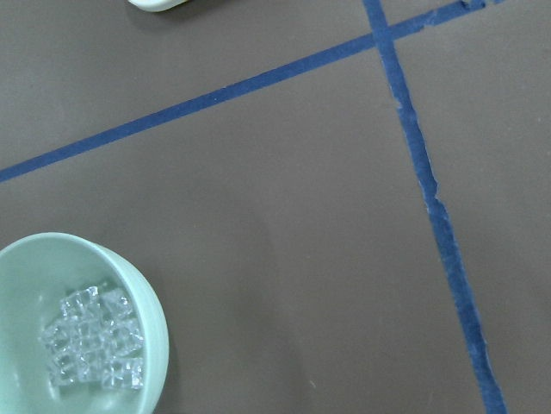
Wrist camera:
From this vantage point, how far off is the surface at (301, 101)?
10.0 inches from the camera.
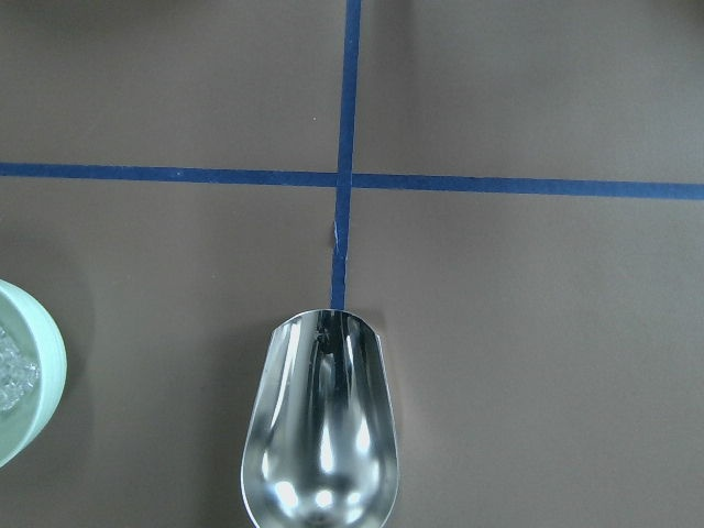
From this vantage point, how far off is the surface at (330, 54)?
13.9 inches from the camera.
